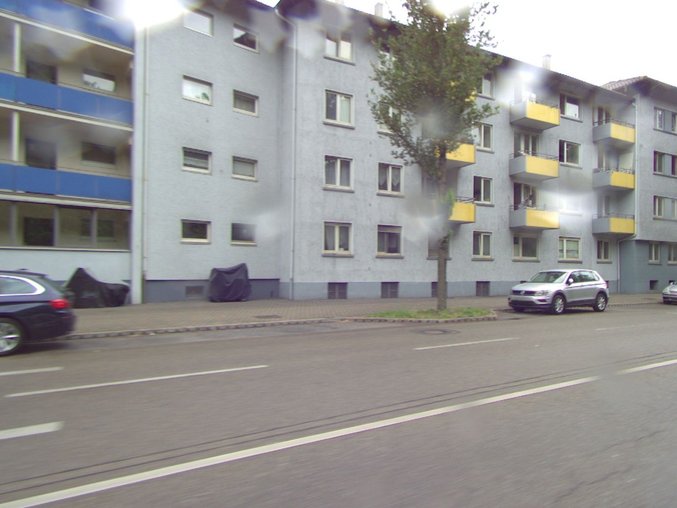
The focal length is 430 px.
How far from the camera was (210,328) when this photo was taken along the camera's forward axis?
1114 centimetres

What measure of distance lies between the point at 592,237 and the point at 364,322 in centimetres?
2098

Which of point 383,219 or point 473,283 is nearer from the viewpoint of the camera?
point 383,219

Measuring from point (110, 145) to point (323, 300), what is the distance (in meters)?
9.86

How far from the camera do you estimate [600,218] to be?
25437 mm

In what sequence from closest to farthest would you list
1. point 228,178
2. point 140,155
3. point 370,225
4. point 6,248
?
1. point 6,248
2. point 140,155
3. point 228,178
4. point 370,225

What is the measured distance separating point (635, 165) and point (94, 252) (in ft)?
95.8

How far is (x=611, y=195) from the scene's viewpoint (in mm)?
27274

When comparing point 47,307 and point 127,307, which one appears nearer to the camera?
point 47,307

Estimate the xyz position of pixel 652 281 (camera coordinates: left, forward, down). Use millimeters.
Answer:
(-20228, 27494, 1673)

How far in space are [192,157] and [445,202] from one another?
32.3 ft

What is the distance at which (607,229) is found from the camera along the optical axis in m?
26.9

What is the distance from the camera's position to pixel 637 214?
26.3 meters

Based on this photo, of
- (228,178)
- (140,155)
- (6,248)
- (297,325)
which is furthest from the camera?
(228,178)

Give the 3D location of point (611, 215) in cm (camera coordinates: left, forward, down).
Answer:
(-1624, 2549, -221)

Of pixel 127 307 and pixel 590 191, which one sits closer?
pixel 127 307

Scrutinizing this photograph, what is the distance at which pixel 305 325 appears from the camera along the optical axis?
11.3 meters

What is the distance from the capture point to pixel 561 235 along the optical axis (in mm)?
25249

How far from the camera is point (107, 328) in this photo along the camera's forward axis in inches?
397

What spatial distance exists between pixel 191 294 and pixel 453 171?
1355cm

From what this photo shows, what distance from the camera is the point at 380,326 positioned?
10859 millimetres

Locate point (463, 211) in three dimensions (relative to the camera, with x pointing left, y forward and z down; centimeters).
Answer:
(-592, 2046, -193)

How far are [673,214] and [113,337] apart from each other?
1307 inches
